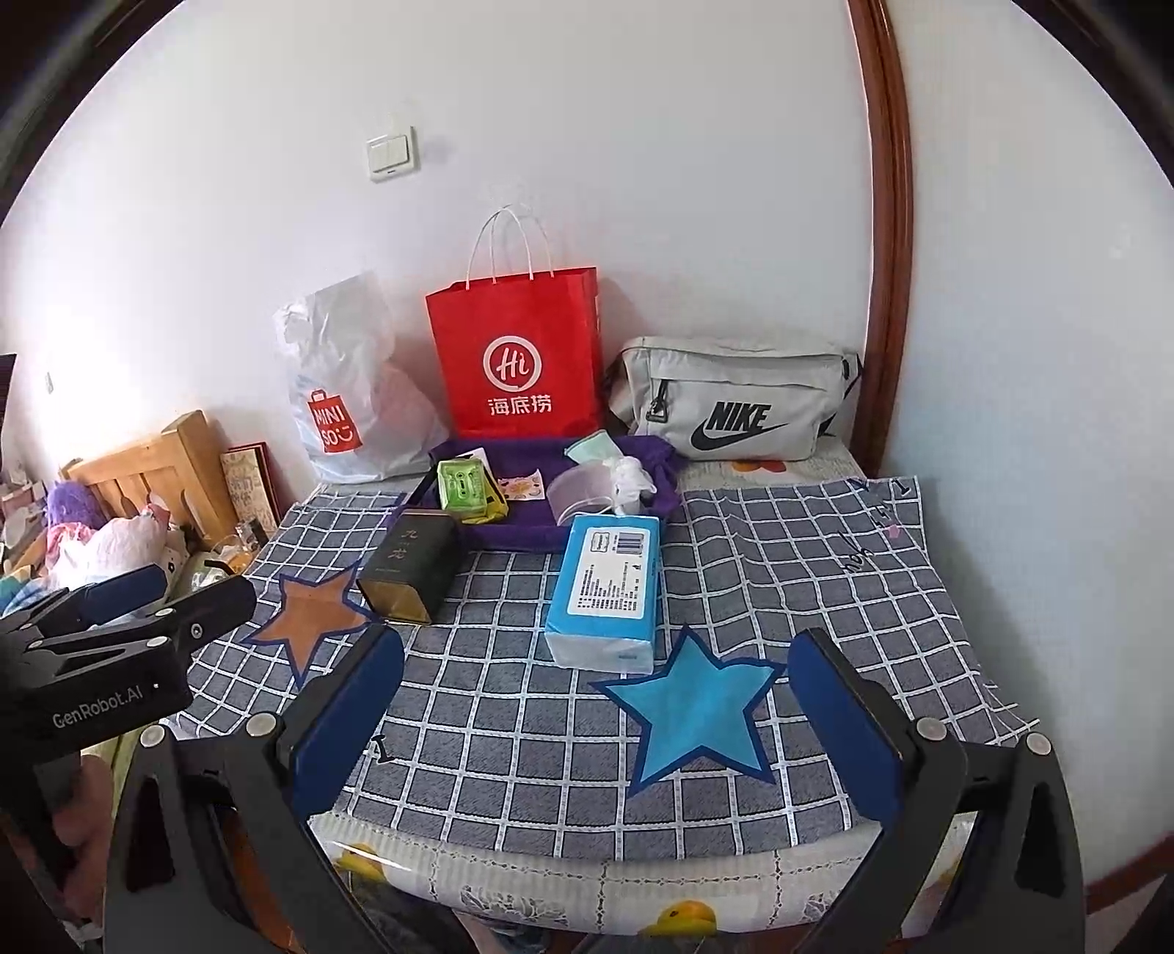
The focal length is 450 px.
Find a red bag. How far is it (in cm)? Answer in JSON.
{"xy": [519, 352], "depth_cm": 60.2}
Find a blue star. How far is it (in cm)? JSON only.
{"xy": [695, 707], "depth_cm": 34.0}
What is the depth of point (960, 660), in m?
0.316
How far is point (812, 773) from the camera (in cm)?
27.6
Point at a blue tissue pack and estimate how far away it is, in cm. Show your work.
Pixel: (601, 621)
Endpoints: (555, 590), (656, 596)
Size in pixels = √((656 − 555)² + (596 − 590)²) = 101 px
Actual size ≈ 8.9 cm
Depth = focal length × actual size / size in pixels = 450 × 8.9 / 101 = 39.7 cm
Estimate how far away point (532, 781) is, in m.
0.300
